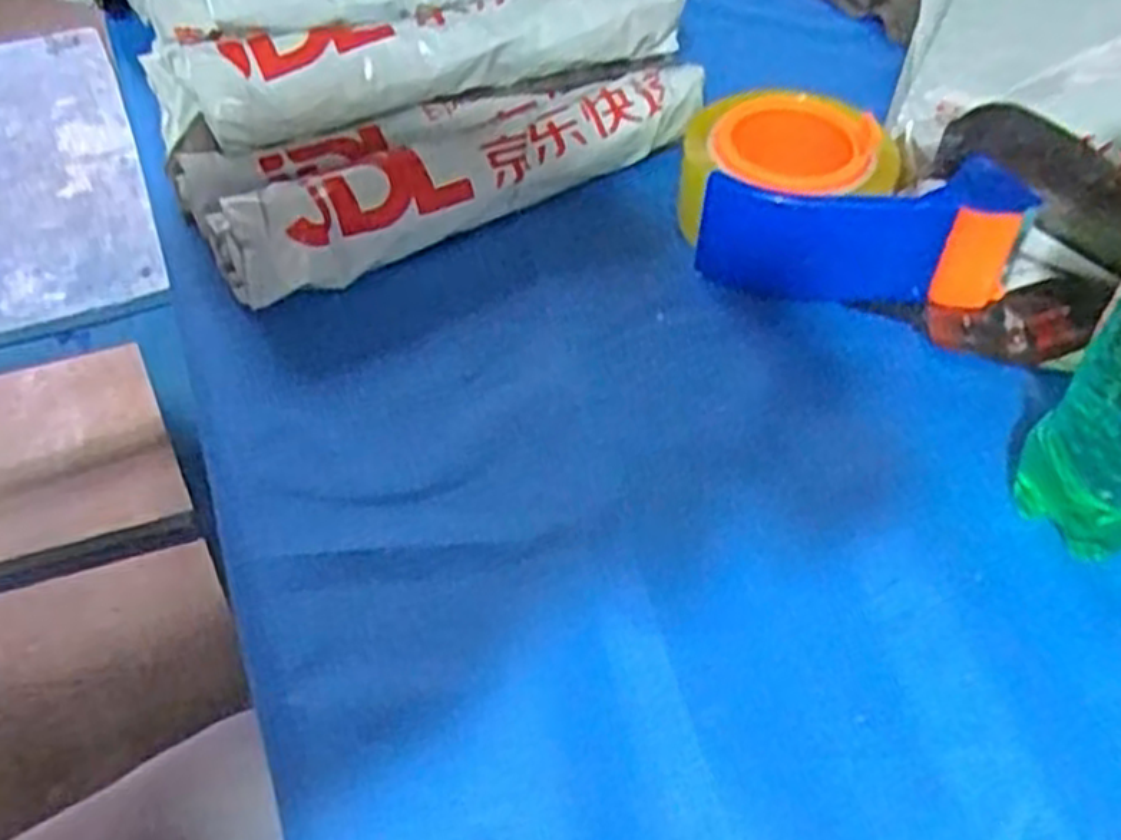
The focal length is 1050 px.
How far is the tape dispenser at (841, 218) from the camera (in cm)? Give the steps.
Endpoints: (680, 170), (1020, 239)
Actual size ~ 17.3 cm
Size in the image = sqrt((1020 - 680)**2 + (239 - 170)**2) = 347 px
Distance from the camera = focal length * actual size / size in the image = 1050 * 17.3 / 347 = 52.3 cm
